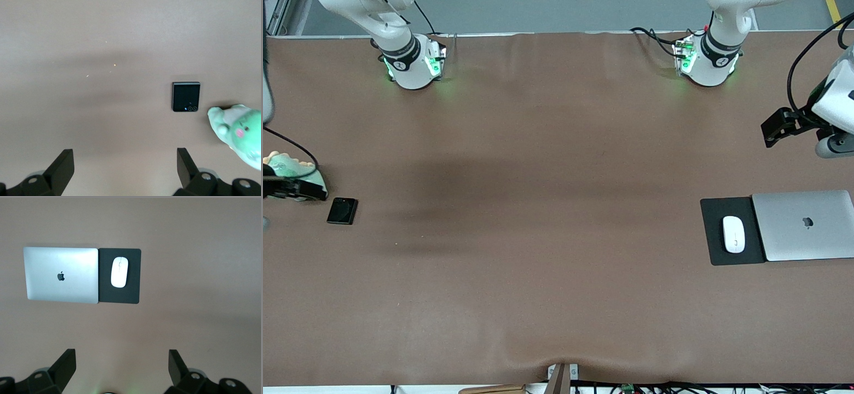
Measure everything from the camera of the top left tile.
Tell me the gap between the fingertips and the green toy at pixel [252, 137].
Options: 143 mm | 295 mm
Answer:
295 mm
